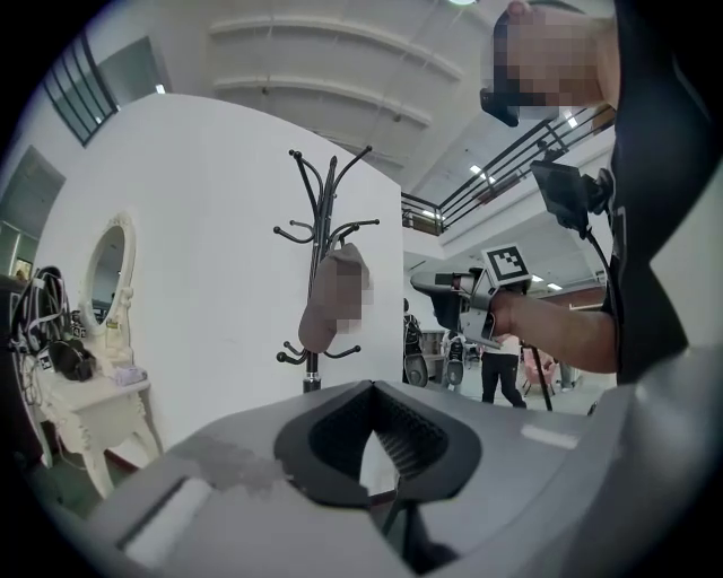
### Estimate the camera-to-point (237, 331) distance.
0.62 m

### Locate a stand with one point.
(319, 215)

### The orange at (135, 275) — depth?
The camera can't see the orange from here.

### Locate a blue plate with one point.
I can't tell, because I don't see any blue plate.

